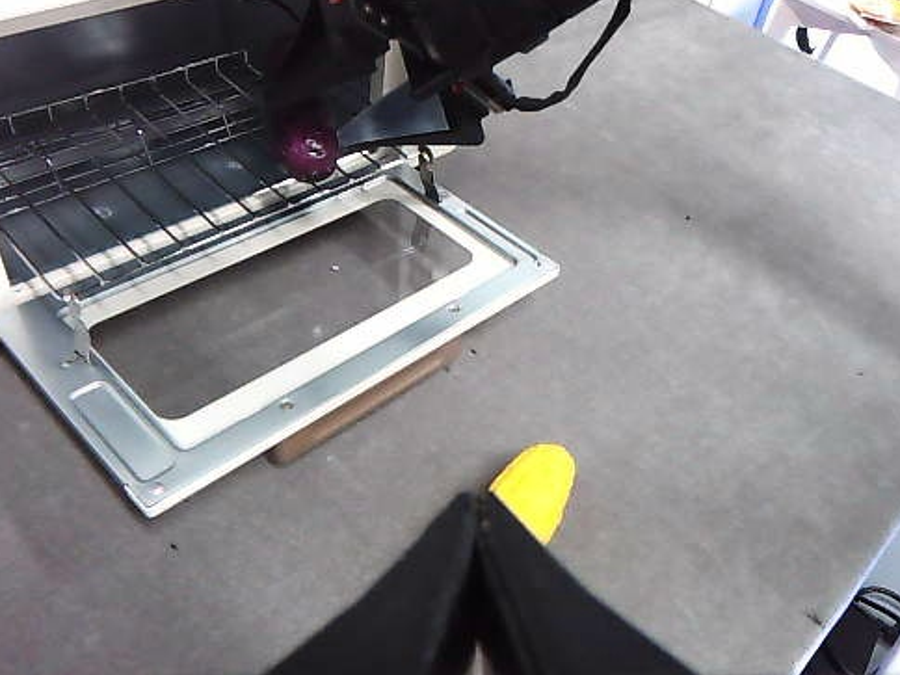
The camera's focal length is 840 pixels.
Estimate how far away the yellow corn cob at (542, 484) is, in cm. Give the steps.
Real span ≈ 3.7 cm
Opposite edges: (515, 457), (566, 509)
Span in pixels = √((566 − 515)² + (509 − 457)²) = 73 px
Distance from the camera = focal length × real span ÷ span in pixels = 840 × 3.7 ÷ 73 = 42.6 cm
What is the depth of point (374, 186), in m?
0.58
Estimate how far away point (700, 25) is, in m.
0.94
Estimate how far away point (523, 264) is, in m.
0.54
